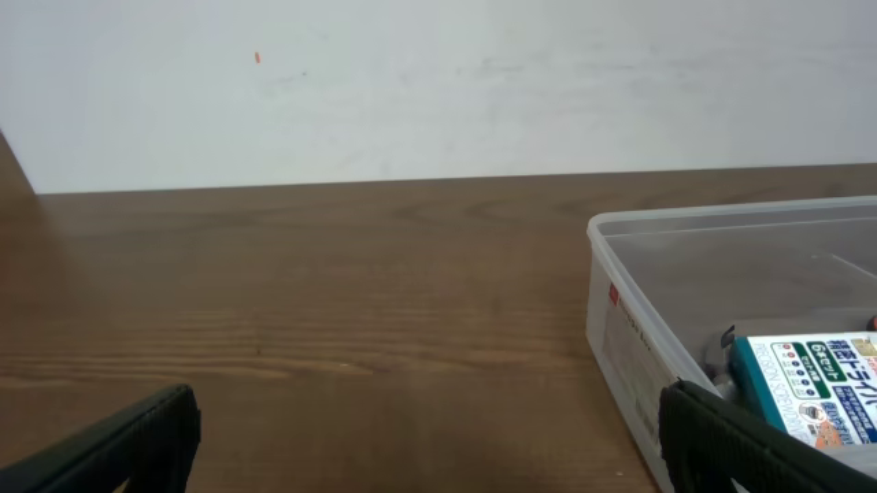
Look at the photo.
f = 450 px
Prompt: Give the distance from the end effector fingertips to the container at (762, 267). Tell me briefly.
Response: Roughly 0.339 m.

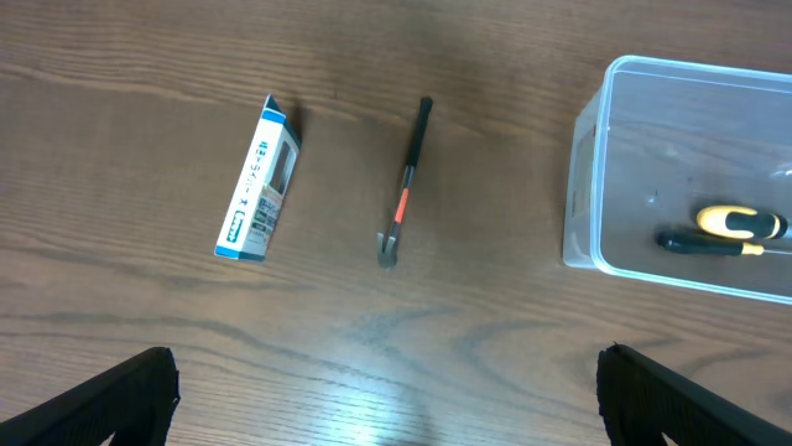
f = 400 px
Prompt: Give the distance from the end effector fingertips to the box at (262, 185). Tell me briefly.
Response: Roughly 0.286 m.

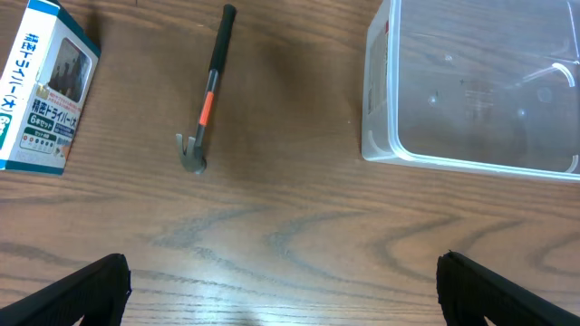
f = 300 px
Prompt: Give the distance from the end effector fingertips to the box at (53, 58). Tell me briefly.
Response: Roughly 0.262 m.

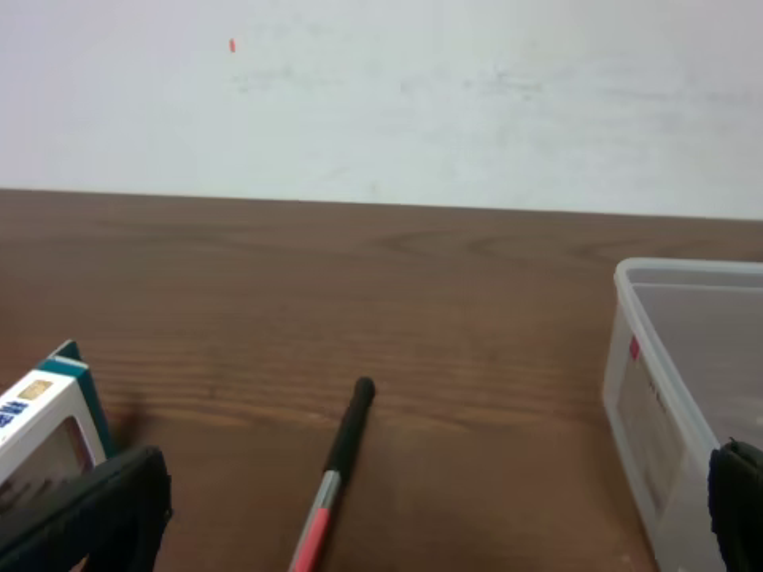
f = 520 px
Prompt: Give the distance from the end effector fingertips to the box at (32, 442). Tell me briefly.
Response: Roughly 0.216 m.

